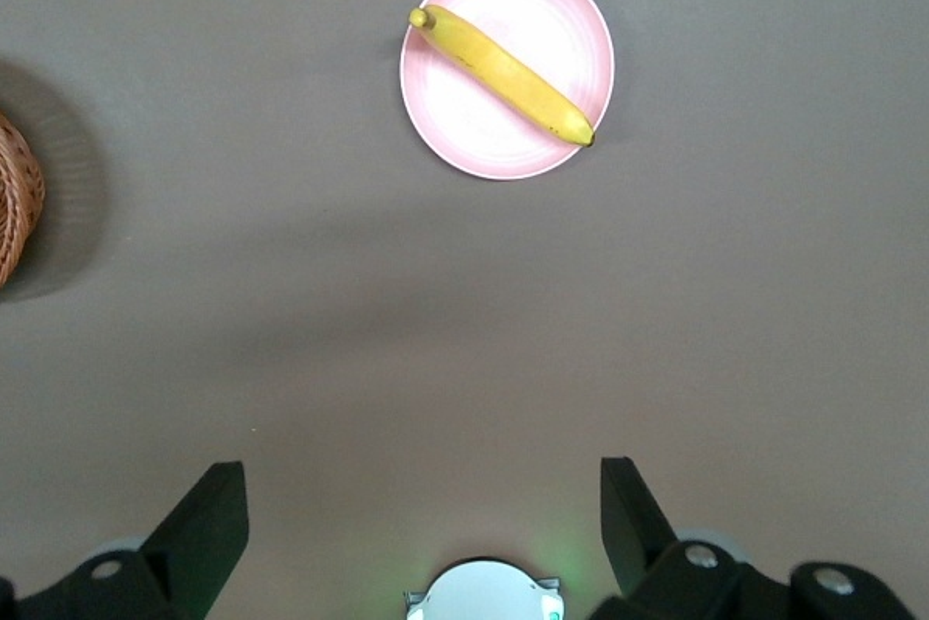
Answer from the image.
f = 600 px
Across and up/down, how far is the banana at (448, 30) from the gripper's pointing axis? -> Right by 1 mm and up by 208 mm.
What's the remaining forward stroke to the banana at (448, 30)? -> 388 mm.
